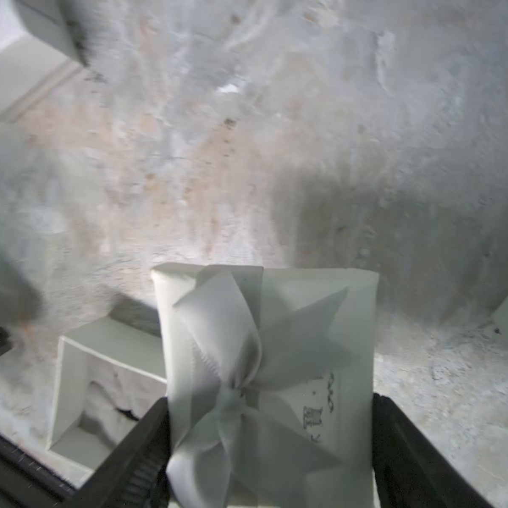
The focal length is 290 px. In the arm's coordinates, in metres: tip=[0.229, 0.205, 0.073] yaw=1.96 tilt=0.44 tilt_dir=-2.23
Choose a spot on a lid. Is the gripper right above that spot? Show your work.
Lid: pixel (269, 333)
Going straight down, the gripper lands at: (270, 414)
Gap right in the picture ~ 0.003 m
Gap up in the picture ~ 0.032 m
Picture right, in the arm's axes = (cos(yaw), sin(yaw)) = (cos(1.96), sin(1.96)) = (-0.379, 0.925)
Picture up, in the arm's axes = (-sin(yaw), cos(yaw)) = (-0.925, -0.379)
Move = gap right * picture right + gap up * picture up = 0.003 * (-0.379, 0.925) + 0.032 * (-0.925, -0.379) = (-0.031, -0.009) m
Target = tip + move = (0.229, 0.205) + (-0.031, -0.009) = (0.198, 0.196) m
Length of the move = sqrt((-0.031)**2 + (-0.009)**2) = 0.032 m
Lined up (within 0.02 m)? 0.032 >= 0.02, so no
